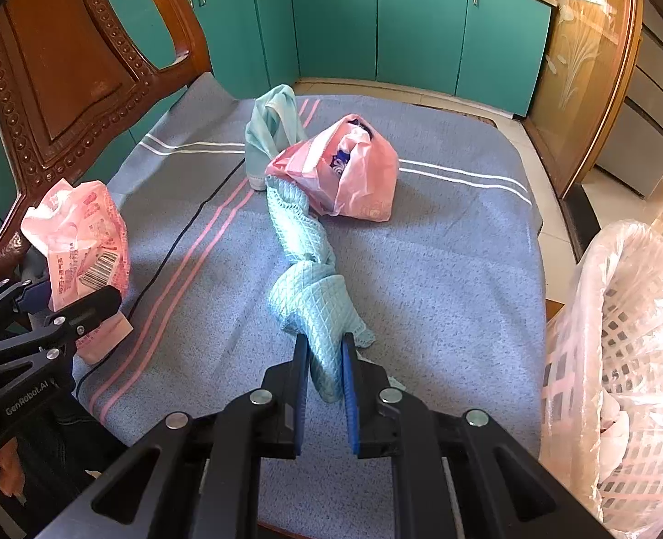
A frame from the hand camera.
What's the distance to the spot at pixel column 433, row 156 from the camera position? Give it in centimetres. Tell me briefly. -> Maybe 22.6 centimetres.
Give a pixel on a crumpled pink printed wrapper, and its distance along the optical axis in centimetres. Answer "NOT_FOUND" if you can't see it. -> column 88, row 249, 11.8 centimetres
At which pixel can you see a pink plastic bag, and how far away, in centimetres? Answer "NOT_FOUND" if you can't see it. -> column 353, row 171, 15.5 centimetres
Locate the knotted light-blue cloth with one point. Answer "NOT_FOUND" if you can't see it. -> column 303, row 249
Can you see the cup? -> No
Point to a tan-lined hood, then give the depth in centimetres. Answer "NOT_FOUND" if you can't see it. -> NOT_FOUND
